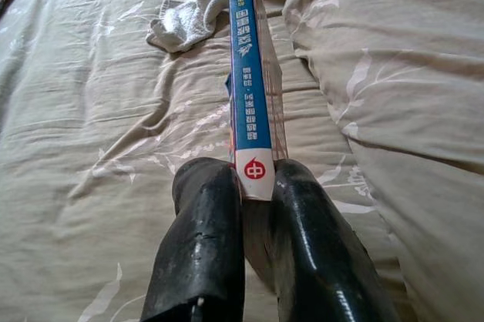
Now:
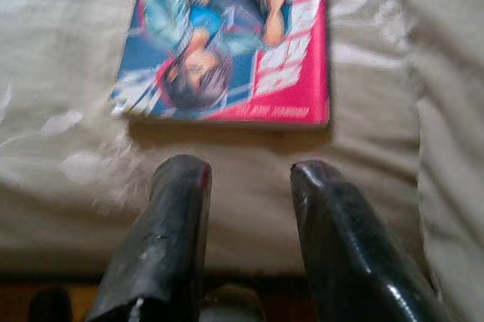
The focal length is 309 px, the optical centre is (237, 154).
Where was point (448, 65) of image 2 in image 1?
[397, 214]
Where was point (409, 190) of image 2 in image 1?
[402, 295]
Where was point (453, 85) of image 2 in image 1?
[404, 227]
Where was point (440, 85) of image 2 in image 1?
[397, 226]
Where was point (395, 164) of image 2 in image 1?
[388, 278]
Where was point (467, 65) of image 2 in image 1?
[406, 216]
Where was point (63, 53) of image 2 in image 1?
[150, 234]
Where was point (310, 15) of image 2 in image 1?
hidden
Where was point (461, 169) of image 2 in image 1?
[424, 278]
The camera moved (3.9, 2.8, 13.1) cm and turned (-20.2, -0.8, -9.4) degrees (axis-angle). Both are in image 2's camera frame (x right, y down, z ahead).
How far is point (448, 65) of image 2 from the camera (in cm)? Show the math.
Match in image 1: (397, 214)
Lens distortion: too large to triangulate
Depth by eye ~ 16.9 cm
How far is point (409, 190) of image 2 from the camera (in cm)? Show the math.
Match in image 1: (402, 295)
Lens distortion: small
Corrected for the turn = (402, 295) rotated by (20.2, 0.8, 9.4) degrees = (376, 201)
Shift in x = 376 - 409 = -33 px
Pixels from centre = 376 - 237 = 139 px
Depth = (focal length * move right - pixels from centre * move ahead) / shift = (309 * 3.9 - 139 * 13.1) / (-33) = (1205.1 - 1820.9) / (-33) = -615.8 / (-33) = 18.7 cm
